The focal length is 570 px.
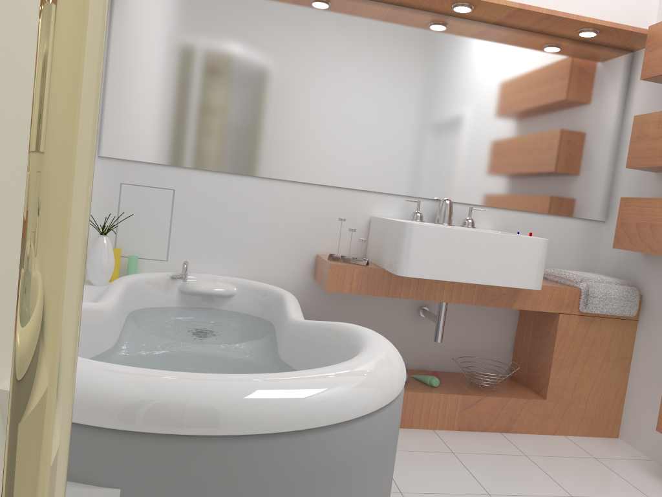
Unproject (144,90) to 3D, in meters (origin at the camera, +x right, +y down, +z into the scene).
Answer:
(-0.83, -0.70, 2.56)

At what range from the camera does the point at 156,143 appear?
8.50 feet

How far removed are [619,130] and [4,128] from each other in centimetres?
331

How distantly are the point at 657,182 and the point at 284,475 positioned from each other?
2.49 meters

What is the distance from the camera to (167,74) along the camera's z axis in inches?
101

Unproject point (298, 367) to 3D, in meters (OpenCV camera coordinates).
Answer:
(-0.10, 0.37, 1.78)

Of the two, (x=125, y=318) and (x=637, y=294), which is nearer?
(x=125, y=318)

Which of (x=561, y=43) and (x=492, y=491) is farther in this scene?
(x=561, y=43)

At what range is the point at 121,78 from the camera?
2535 millimetres

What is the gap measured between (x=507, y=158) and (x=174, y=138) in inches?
64.3

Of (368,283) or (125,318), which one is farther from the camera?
(368,283)

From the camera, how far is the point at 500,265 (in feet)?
7.80

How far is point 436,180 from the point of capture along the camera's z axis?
2.85m

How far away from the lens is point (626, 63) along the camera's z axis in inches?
117

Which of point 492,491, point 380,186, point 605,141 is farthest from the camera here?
point 605,141

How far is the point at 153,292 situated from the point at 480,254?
4.53 feet

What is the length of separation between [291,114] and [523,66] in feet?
3.92

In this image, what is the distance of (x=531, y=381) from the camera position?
2831 mm

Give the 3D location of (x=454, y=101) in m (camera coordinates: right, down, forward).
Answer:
(0.61, -0.72, 2.83)

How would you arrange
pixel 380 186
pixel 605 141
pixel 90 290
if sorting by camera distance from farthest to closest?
1. pixel 605 141
2. pixel 380 186
3. pixel 90 290

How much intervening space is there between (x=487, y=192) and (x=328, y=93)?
37.0 inches

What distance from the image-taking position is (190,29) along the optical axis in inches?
101

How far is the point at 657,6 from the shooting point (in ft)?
9.29
